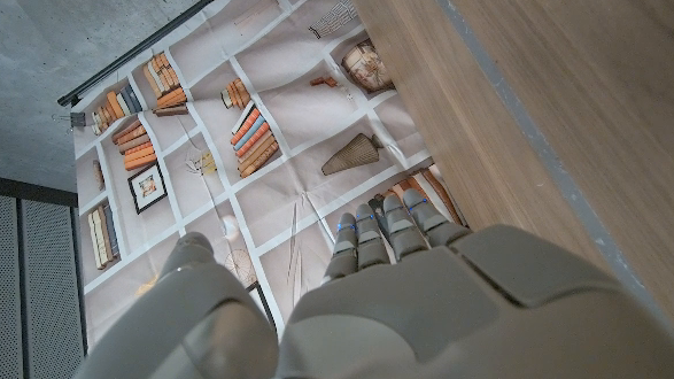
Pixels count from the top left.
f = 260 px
> Which is closer to the camera if you compare the bookshelf backdrop at (261, 137) and point (226, 67)?
1: point (226, 67) 2: the bookshelf backdrop at (261, 137)
2
> Along the viewing direction, how far away is point (604, 107)?
1: 6.5 in 2: 3.7 in 3: 1.2 in 4: 2.1 in
1
> What's the depth to point (245, 138)?
1: 10.1 in 2: 15.7 in 3: 24.3 in 4: 6.5 in
3
> How far is point (604, 107) from the bookshelf backdrop at (261, 137)?
1: 22.2 in 2: 11.5 in
1
> Which is closer: point (63, 219), point (163, 63)?
1: point (63, 219) 2: point (163, 63)
2
> Quick one: depth of point (637, 87)?
1: 2.8 in 2: 5.7 in
2
> How far back from the lens is point (194, 76)?
1: 28.5 in 2: 55.5 in 3: 14.7 in 4: 107.8 in
1
